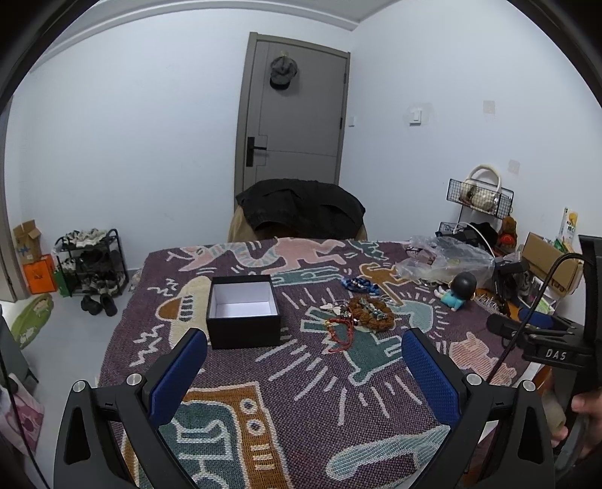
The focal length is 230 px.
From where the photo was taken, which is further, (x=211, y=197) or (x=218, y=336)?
(x=211, y=197)

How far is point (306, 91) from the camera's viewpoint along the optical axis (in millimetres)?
1493

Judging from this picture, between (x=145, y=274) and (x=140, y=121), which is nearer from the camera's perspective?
(x=145, y=274)

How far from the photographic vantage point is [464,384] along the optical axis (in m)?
0.063

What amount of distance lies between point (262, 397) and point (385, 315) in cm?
23.7

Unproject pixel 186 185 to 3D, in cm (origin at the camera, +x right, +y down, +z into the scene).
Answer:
(-88.6, -58.0, 153.0)

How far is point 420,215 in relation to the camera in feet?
3.732

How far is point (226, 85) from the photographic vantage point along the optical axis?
128.2cm

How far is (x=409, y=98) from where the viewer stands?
1.013 m

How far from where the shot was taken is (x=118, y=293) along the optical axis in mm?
1420

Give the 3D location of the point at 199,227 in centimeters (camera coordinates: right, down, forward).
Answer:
(-82.6, -27.9, 171.8)

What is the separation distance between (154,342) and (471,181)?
1128 mm

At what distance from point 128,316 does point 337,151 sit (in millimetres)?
1940

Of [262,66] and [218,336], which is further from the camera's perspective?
[262,66]

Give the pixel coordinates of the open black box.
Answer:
[243,313]

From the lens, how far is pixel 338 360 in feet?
1.035

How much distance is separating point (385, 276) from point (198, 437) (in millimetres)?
525

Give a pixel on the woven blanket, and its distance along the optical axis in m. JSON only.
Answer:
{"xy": [301, 375], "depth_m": 0.286}

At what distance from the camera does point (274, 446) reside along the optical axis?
0.614 ft
